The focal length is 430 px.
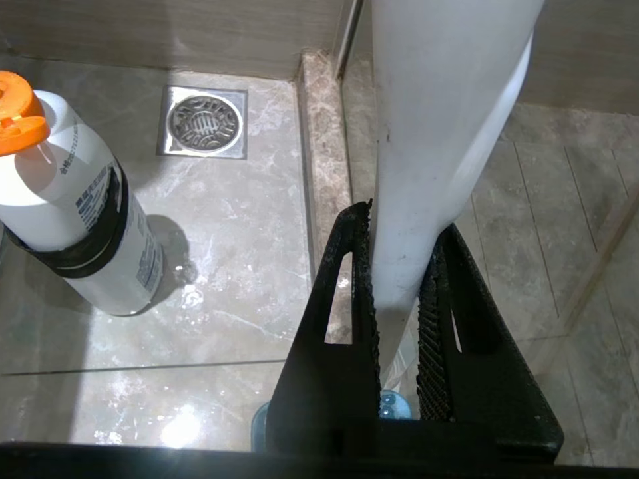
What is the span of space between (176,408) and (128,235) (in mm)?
178

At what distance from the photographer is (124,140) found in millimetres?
505

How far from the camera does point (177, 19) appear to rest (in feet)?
1.609

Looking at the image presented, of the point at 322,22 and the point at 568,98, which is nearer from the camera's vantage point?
the point at 322,22

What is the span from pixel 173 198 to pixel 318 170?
0.163 m

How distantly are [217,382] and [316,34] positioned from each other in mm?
410

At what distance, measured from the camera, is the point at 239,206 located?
0.502 meters

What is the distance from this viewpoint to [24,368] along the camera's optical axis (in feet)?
1.305

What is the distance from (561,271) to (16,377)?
586 millimetres

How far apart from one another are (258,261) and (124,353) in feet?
0.518

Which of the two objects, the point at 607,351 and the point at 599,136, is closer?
the point at 607,351

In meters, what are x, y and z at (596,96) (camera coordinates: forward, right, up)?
(0.617, 0.418, 0.216)

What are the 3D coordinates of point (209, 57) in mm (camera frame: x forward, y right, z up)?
(542, -136, 225)

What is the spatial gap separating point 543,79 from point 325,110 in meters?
0.319

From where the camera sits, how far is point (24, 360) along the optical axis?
400 mm

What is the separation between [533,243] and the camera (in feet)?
1.712

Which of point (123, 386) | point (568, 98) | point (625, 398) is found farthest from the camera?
point (568, 98)

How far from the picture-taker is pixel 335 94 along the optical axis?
528mm

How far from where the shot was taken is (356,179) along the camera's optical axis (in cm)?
48.7

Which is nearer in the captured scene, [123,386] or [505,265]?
[123,386]

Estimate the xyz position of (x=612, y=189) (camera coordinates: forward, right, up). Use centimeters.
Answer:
(58.5, 42.0, 7.1)

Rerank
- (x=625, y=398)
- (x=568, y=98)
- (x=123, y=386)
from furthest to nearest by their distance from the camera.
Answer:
(x=568, y=98) → (x=625, y=398) → (x=123, y=386)

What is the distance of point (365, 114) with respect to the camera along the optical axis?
51.6cm
